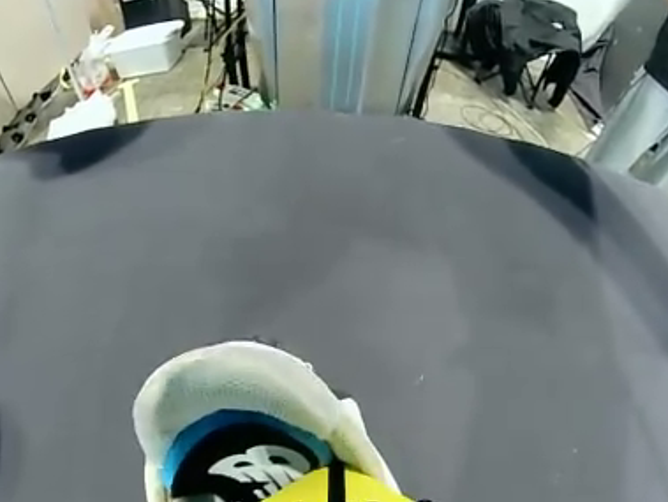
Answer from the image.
Of the two, the white logo at (240, 460) and the spot at (92, 421), the one nearest the camera is the white logo at (240, 460).
The depth of the spot at (374, 494) is 77 mm.
The distance from the spot at (527, 324) to the white logo at (240, 460) is 193 mm.
The range from the camera to the spot at (281, 305) is 211 mm.
The spot at (513, 499) lies at roughly 152 mm from the camera.
